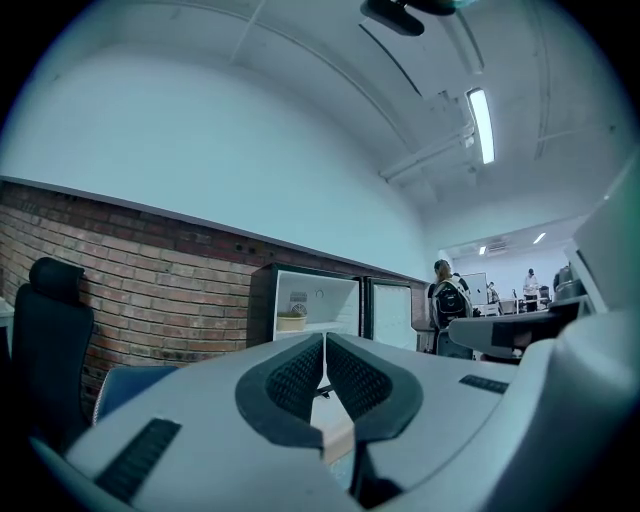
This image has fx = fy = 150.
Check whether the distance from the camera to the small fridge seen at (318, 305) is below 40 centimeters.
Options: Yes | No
No
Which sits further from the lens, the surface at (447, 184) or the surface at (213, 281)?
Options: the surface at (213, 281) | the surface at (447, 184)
the surface at (447, 184)
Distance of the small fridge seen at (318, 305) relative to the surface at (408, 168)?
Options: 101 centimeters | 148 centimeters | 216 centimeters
216 centimeters
